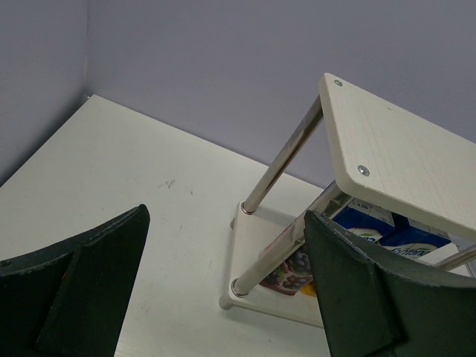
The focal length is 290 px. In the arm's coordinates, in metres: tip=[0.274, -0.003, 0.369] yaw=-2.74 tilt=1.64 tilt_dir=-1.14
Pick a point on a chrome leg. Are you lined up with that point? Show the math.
Chrome leg: pixel (329, 202)
Spot straight below the gripper: below the picture
Offset right in the picture ≈ 0.126 m
Offset up in the picture ≈ 0.091 m
Picture right, in the arm's axes = (cos(yaw), sin(yaw)) = (cos(-2.74), sin(-2.74)) = (-0.920, -0.391)
Picture up, in the arm's axes = (-sin(yaw), cos(yaw)) = (0.391, -0.920)
Move = offset right * picture right + offset up * picture up = 0.126 * (-0.920, -0.391) + 0.091 * (0.391, -0.920) = (-0.080, -0.133) m
Target = tip + move = (0.274, -0.003) + (-0.080, -0.133) = (0.194, -0.136) m
Distance to move = sqrt((-0.080)^2 + (-0.133)^2) = 0.155 m
Lined up (within 0.02 m)? 0.155 >= 0.02, so no
